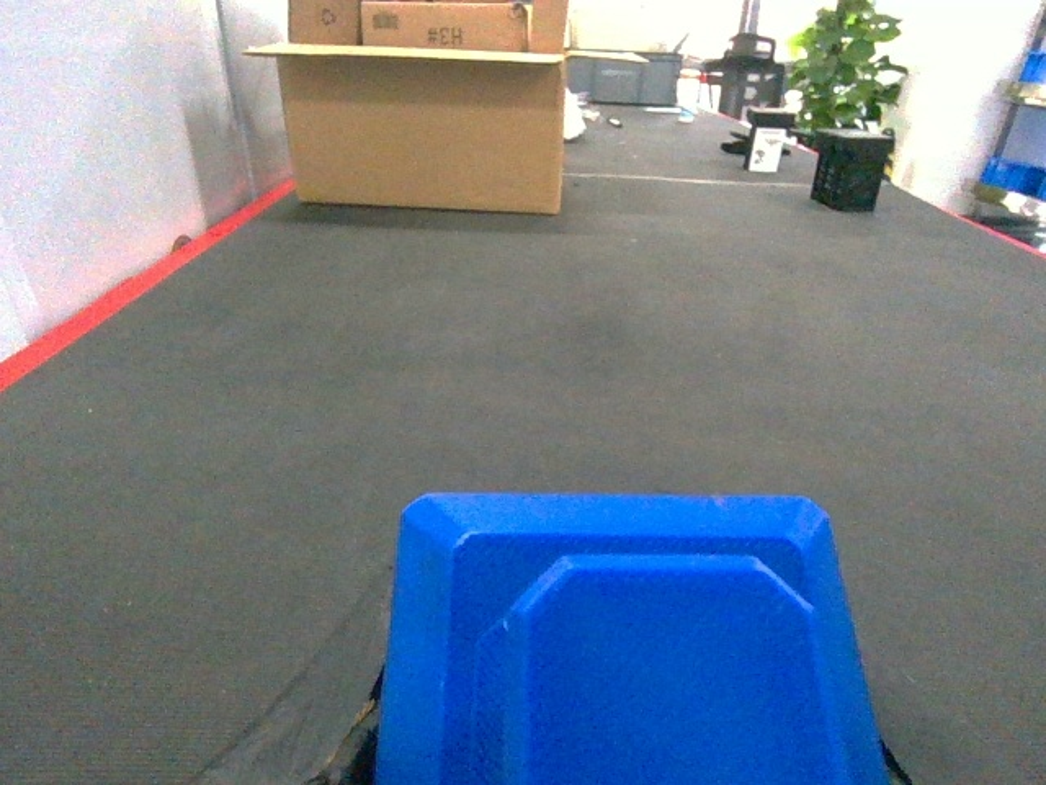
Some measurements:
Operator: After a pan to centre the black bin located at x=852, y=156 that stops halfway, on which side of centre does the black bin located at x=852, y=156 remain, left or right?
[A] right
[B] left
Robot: [A] right
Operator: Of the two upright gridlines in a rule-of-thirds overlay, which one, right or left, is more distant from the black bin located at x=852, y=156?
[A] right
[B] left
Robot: [B] left
